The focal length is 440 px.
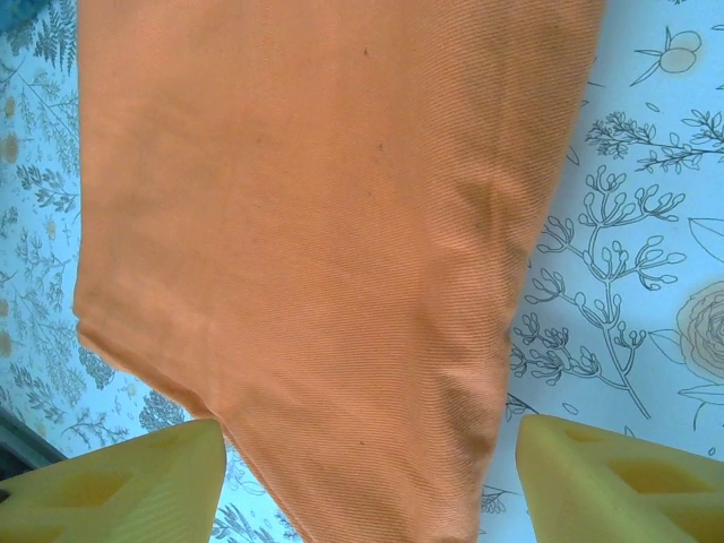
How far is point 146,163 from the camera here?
0.28m

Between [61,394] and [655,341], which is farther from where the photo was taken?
[61,394]

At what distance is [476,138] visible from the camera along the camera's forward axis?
5.96 inches

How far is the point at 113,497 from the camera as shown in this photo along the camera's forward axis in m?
0.06

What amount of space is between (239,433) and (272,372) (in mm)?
45

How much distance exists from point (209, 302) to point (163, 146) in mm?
103

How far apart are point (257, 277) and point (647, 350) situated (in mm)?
186

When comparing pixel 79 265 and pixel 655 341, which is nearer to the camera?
pixel 655 341

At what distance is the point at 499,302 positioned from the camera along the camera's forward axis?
0.16 meters

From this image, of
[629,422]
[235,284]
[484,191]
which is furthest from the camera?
[235,284]

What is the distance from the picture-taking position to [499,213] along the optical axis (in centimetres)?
15.3

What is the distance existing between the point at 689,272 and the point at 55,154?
46.7cm

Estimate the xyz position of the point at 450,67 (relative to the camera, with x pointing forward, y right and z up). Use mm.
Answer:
(151, 29, 70)

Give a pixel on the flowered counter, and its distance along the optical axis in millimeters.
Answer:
(635, 227), 174 millimeters

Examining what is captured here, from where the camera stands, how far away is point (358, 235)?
0.21m

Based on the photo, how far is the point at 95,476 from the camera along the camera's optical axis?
71 mm

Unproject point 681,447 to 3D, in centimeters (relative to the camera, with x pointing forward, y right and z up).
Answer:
(17.1, 12.4, -6.9)

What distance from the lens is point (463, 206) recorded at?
15.6cm
